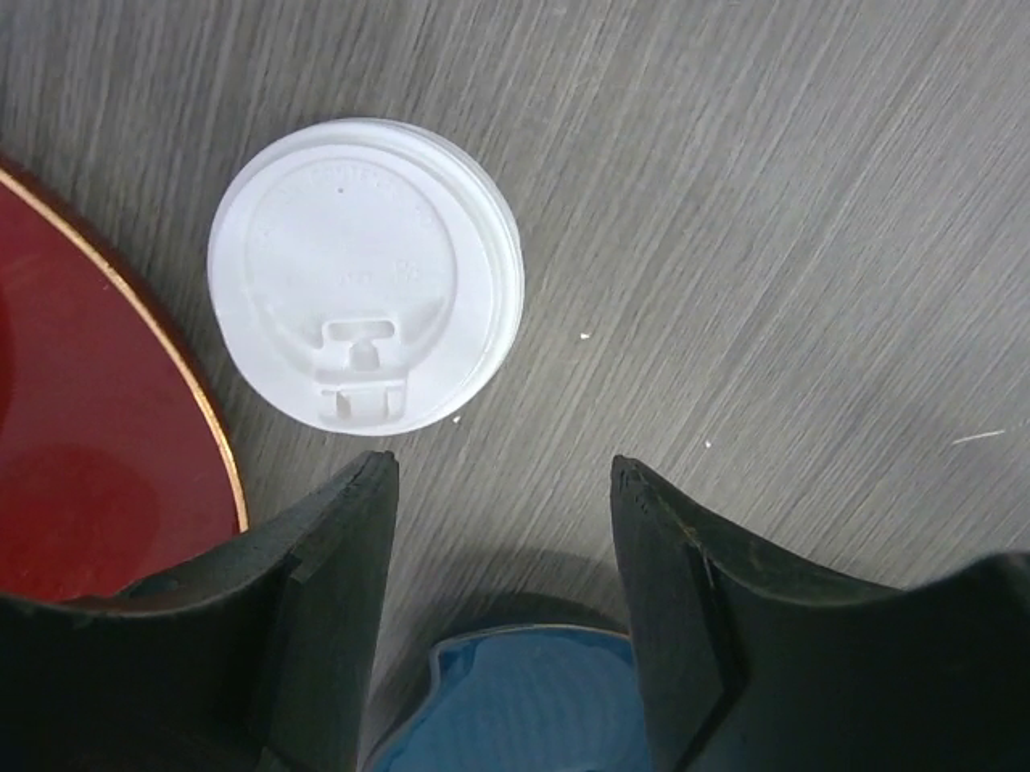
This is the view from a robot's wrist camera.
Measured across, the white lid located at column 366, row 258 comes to 80 millimetres.
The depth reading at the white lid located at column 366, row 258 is 162 millimetres.
